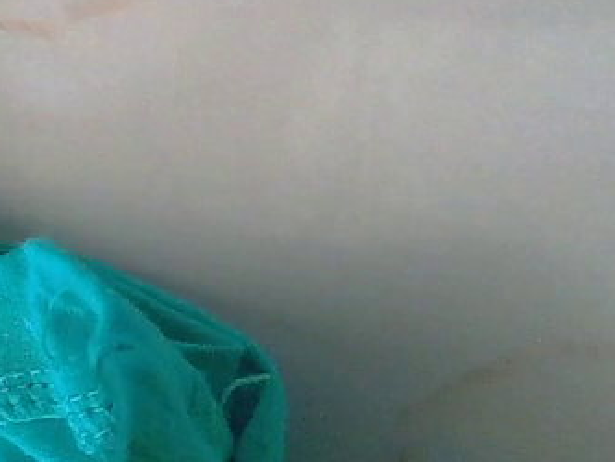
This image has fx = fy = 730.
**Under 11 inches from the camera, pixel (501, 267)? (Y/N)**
Y

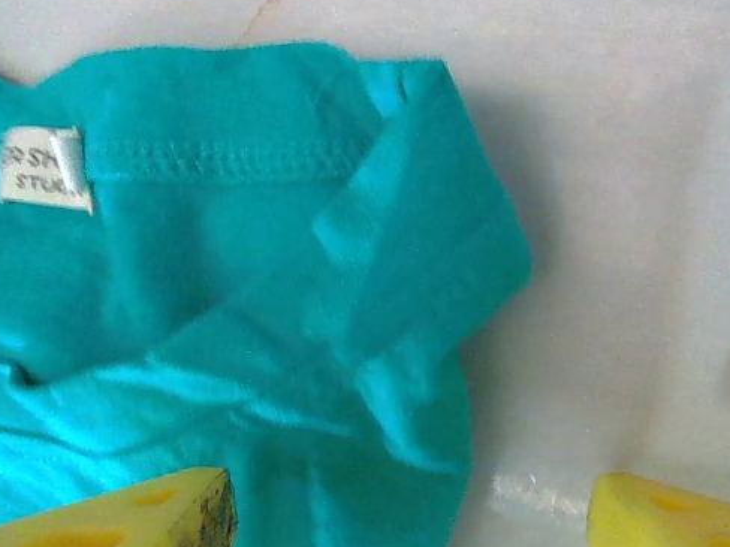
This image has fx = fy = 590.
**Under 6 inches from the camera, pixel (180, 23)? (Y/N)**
Y

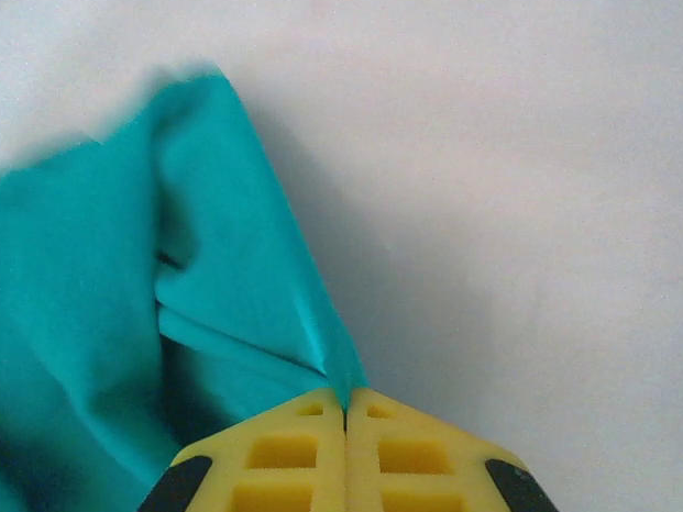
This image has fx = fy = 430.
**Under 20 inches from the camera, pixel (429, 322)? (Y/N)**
Y

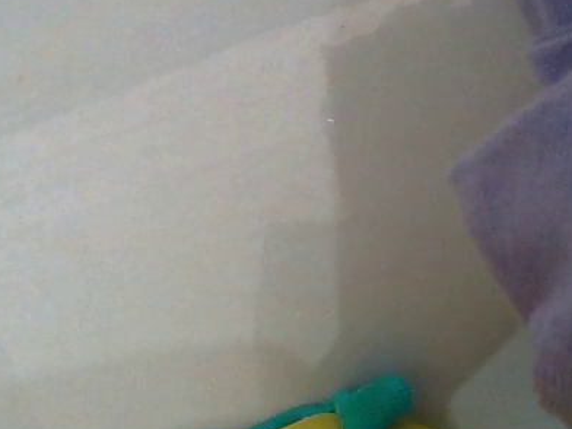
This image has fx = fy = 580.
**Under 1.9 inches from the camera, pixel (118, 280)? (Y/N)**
N

